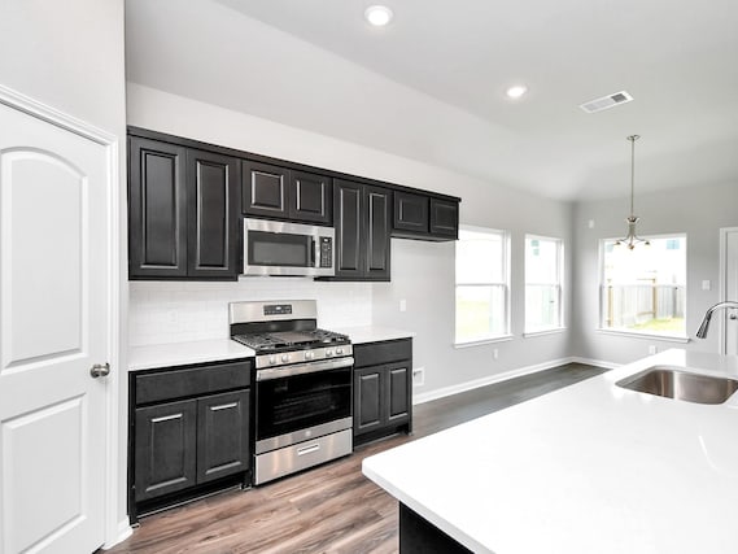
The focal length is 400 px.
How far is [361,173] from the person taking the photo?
405 centimetres

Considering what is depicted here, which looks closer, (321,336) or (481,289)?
(321,336)

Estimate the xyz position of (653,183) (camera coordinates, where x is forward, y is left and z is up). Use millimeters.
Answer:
(5586, -4070, 1337)

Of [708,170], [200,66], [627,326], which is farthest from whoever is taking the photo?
[627,326]

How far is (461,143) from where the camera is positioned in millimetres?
4407

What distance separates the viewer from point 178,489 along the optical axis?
2440 millimetres

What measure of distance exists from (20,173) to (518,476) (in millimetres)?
2182

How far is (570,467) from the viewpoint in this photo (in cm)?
104

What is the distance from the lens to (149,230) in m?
2.53

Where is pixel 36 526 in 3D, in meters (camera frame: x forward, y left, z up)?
(1.80, 1.43, -1.08)

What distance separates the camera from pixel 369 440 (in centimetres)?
345

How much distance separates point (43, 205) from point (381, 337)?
7.79 feet

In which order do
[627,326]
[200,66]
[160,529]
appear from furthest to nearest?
1. [627,326]
2. [200,66]
3. [160,529]

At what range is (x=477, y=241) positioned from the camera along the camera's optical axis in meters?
5.30

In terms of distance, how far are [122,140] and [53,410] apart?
4.54 feet

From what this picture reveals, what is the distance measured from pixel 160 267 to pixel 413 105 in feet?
8.27

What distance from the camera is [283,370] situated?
2.80m

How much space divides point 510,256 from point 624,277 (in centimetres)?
214

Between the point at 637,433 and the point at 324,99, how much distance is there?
3.12 m

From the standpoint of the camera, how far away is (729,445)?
1.17 metres

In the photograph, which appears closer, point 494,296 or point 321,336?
point 321,336

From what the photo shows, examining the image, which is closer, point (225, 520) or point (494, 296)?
point (225, 520)

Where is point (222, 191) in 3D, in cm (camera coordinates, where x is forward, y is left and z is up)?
(280, 100, 59)
